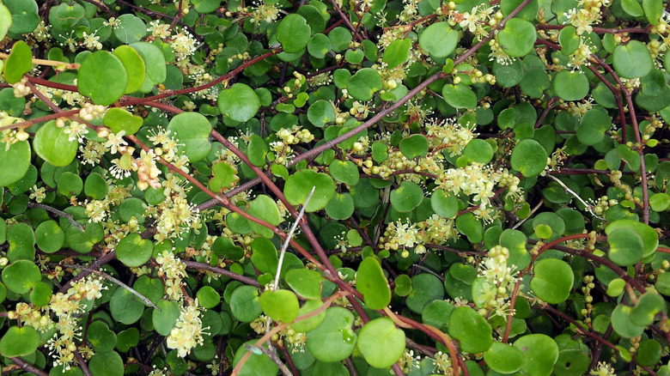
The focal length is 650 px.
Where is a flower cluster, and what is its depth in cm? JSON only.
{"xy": [496, 282], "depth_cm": 15.5}
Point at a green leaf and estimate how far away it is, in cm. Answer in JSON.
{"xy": [100, 78], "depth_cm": 14.7}
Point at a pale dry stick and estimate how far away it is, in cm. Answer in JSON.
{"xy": [289, 237], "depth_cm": 15.3}
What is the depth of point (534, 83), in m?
0.199
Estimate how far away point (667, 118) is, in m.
0.195
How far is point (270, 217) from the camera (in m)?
0.167
